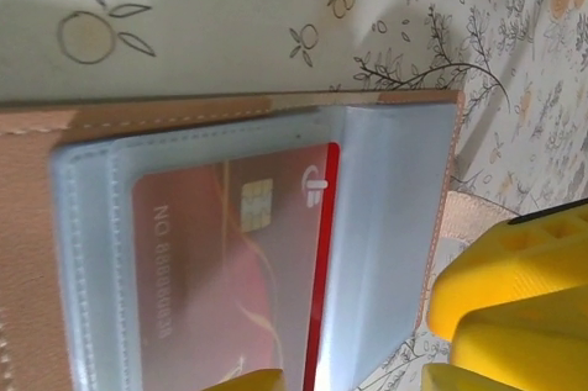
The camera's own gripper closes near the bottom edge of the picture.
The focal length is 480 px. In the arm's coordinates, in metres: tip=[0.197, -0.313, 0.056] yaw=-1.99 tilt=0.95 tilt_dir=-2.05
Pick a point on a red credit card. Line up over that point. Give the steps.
Red credit card: at (229, 275)
Where the gripper would land: (241, 328)
Offset right in the picture ≈ -0.002 m
Offset up in the picture ≈ 0.016 m
Picture right, in the arm's axes = (cos(yaw), sin(yaw)) = (cos(-1.99), sin(-1.99)) = (-0.407, -0.913)
Picture up, in the arm's axes = (-sin(yaw), cos(yaw)) = (0.913, -0.407)
Move = offset right × picture right + offset up × picture up = -0.002 × (-0.407, -0.913) + 0.016 × (0.913, -0.407) = (0.015, -0.005) m
Goal = tip + move = (0.197, -0.313) + (0.015, -0.005) = (0.212, -0.318) m
Length of the move = √(0.015² + (-0.005)²) = 0.016 m
Lined up before moving (within 0.02 m)? 0.016 < 0.02, so yes
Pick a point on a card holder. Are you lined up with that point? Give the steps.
Card holder: at (1, 288)
Where the gripper would land: (241, 328)
Offset right in the picture ≈ -0.037 m
Offset up in the picture ≈ 0.033 m
Picture right, in the arm's axes = (cos(yaw), sin(yaw)) = (cos(-1.99), sin(-1.99)) = (-0.407, -0.913)
Picture up, in the arm's axes = (-sin(yaw), cos(yaw)) = (0.913, -0.407)
Move = offset right × picture right + offset up × picture up = -0.037 × (-0.407, -0.913) + 0.033 × (0.913, -0.407) = (0.045, 0.020) m
Goal = tip + move = (0.197, -0.313) + (0.045, 0.020) = (0.242, -0.293) m
Length of the move = √(0.045² + 0.020²) = 0.049 m
Lined up (within 0.02 m)? 0.049 ≥ 0.02, so no
